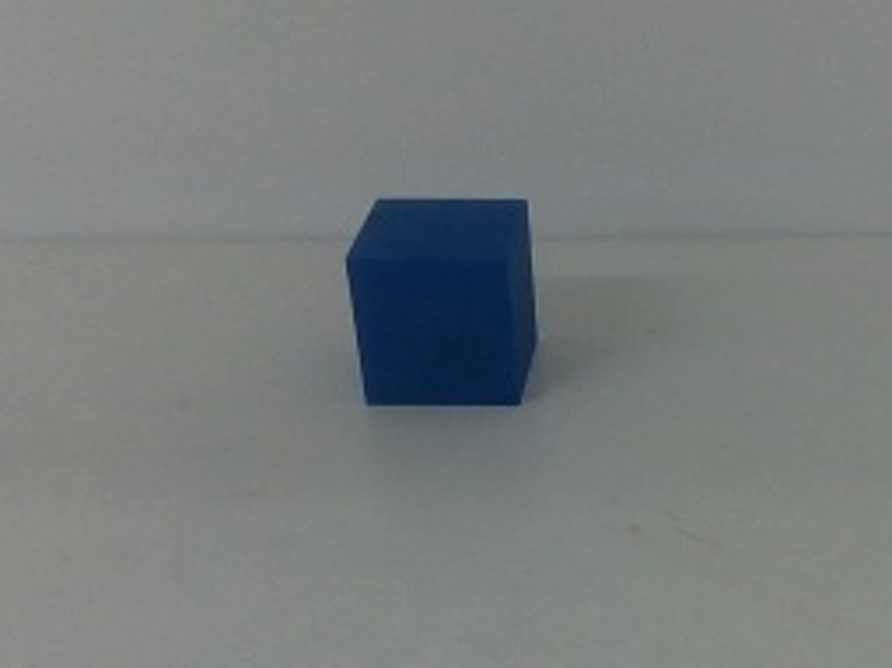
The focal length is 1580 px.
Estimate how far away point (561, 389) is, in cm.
52.9
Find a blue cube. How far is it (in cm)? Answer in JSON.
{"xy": [439, 257], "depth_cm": 48.9}
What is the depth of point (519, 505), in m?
0.467
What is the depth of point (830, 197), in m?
0.636
